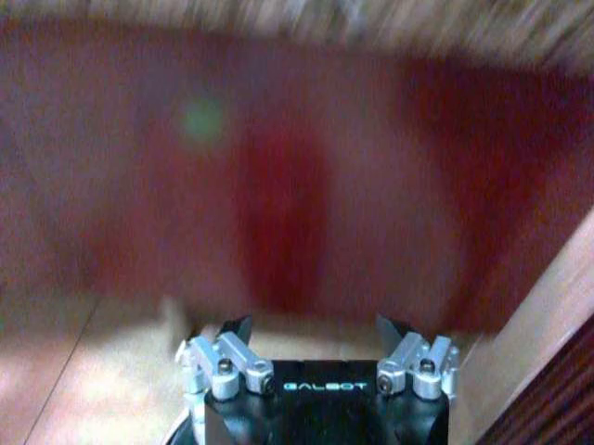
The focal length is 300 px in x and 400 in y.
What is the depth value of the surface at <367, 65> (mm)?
284

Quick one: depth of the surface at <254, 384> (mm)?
118

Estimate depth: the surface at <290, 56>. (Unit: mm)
281

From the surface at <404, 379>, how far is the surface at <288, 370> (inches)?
1.9

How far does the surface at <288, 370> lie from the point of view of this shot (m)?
0.128

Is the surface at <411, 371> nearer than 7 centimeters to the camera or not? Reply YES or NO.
NO

